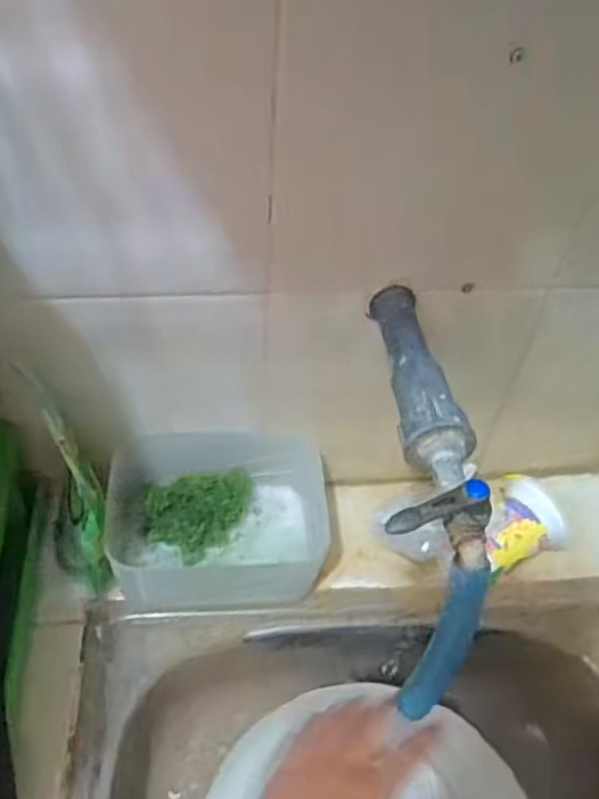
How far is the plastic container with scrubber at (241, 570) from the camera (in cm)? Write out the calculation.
Edges: (103, 526), (334, 527)
True span ≈ 18.2 cm
Apparent span = sqrt((334 - 103)^2 + (527 - 526)^2) = 231 px
Focal length ≈ 710 px
Distance = focal length * true span / apparent span = 710 * 18.2 / 231 = 55.9 cm
